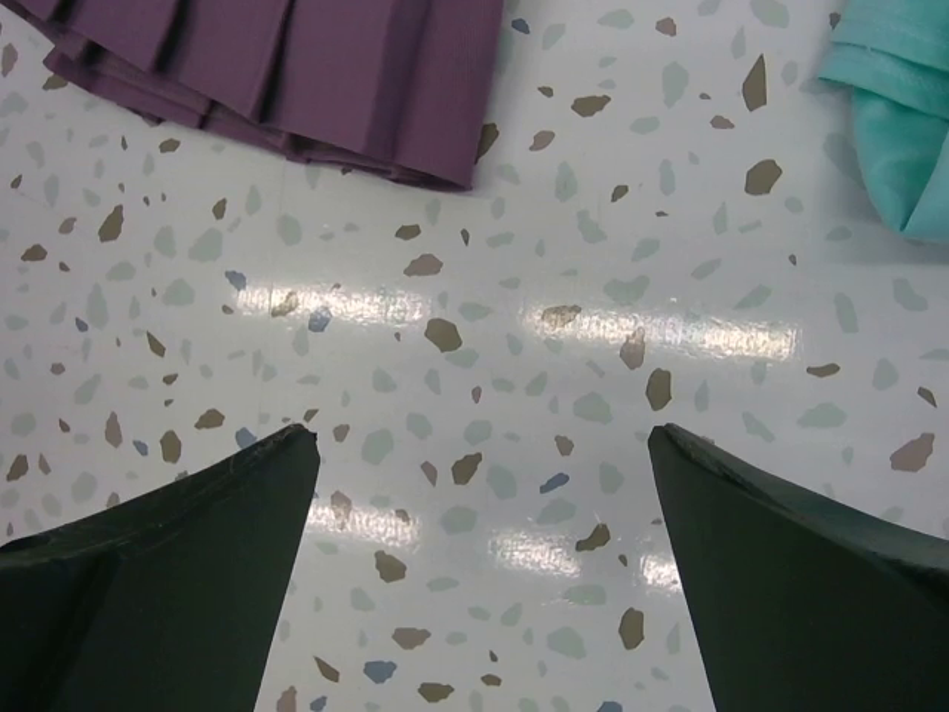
* **the teal shirt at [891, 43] ahead of fingertips along the approach axis:** 17 centimeters.
* **the teal shirt lateral offset from jaws:** 17 centimeters to the right.
